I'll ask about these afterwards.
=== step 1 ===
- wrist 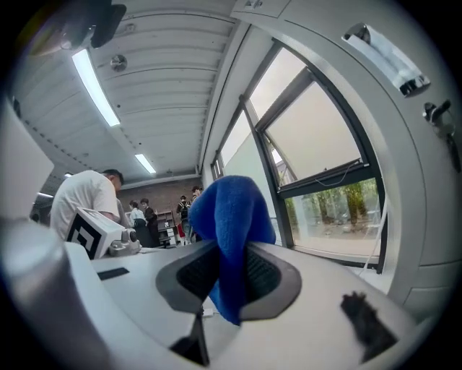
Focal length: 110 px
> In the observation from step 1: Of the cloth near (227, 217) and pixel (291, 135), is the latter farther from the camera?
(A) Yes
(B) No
(A) Yes
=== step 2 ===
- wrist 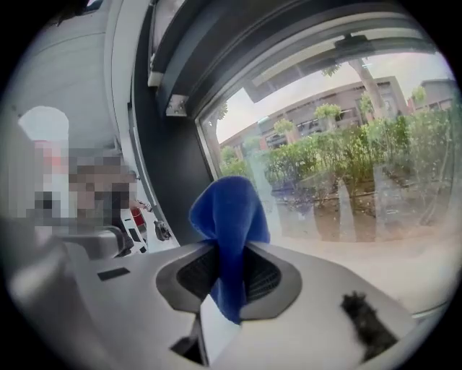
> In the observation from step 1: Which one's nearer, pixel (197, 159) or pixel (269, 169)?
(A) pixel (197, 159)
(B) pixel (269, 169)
(B) pixel (269, 169)
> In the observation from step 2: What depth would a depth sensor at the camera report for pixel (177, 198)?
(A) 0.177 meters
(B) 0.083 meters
(A) 0.177 meters
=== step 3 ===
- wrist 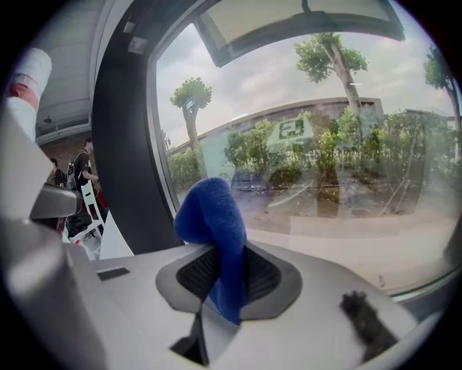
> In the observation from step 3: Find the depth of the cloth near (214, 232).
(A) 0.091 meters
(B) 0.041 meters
(A) 0.091 meters
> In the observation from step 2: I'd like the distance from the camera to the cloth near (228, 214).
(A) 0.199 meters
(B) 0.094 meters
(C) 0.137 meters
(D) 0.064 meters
(B) 0.094 meters
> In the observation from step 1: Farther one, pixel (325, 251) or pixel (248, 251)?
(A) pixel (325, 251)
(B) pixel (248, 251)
(A) pixel (325, 251)
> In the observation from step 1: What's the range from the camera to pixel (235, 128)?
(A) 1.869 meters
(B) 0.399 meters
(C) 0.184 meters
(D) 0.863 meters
(A) 1.869 meters
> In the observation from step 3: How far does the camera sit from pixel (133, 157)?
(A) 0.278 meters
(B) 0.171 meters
(B) 0.171 meters
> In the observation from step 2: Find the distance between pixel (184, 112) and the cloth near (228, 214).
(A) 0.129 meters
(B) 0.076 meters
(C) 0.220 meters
(C) 0.220 meters
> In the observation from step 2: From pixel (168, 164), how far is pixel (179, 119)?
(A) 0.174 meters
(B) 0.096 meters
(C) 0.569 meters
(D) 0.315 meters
(B) 0.096 meters
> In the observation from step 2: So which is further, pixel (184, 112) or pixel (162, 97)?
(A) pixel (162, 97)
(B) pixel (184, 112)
(B) pixel (184, 112)
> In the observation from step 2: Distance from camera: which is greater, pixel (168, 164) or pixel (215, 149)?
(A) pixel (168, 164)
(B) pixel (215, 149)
(B) pixel (215, 149)
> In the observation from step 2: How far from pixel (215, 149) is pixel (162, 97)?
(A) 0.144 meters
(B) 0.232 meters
(A) 0.144 meters
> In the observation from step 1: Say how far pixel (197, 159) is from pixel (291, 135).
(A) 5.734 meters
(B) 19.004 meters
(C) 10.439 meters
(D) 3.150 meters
(D) 3.150 meters
